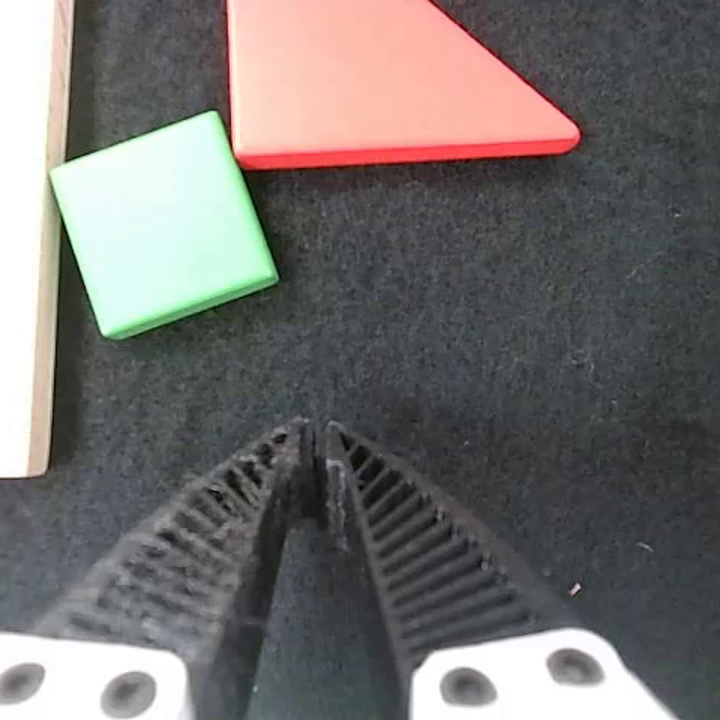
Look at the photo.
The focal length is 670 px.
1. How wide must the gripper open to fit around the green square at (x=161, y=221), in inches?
1.5 in
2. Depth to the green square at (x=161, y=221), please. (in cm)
14.3 cm
